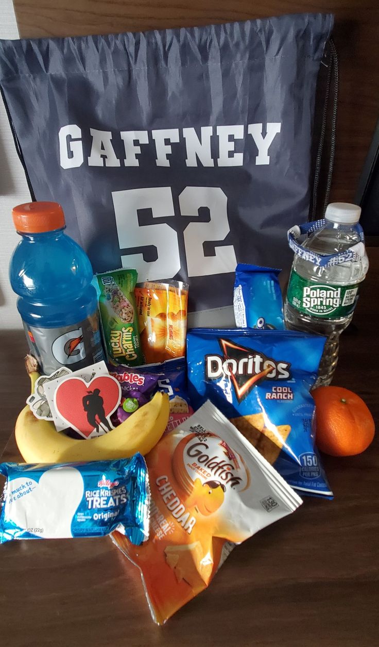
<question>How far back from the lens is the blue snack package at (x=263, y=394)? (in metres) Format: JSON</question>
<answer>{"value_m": 0.401}</answer>
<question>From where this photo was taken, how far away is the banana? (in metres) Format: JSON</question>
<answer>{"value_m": 0.366}</answer>
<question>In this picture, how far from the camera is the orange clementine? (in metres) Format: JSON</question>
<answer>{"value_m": 0.385}</answer>
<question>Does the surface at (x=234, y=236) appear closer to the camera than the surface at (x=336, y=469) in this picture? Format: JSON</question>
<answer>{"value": false}</answer>
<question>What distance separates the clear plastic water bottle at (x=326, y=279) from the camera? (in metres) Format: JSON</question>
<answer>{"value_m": 0.461}</answer>
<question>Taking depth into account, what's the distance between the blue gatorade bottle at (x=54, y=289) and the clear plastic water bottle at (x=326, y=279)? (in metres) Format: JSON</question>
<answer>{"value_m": 0.262}</answer>
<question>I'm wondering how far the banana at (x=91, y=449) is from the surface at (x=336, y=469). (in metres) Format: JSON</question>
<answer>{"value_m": 0.201}</answer>
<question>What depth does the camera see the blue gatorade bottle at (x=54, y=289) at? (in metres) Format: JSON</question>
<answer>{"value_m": 0.418}</answer>
